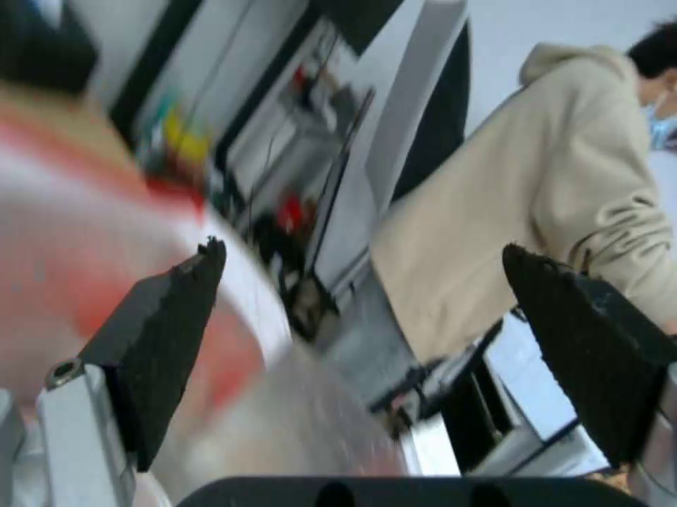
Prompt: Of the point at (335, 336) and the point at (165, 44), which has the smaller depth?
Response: the point at (165, 44)

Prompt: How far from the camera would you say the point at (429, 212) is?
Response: 86.4 cm

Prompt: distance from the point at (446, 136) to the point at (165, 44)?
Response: 113.2 cm

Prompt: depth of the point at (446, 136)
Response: 150.9 cm

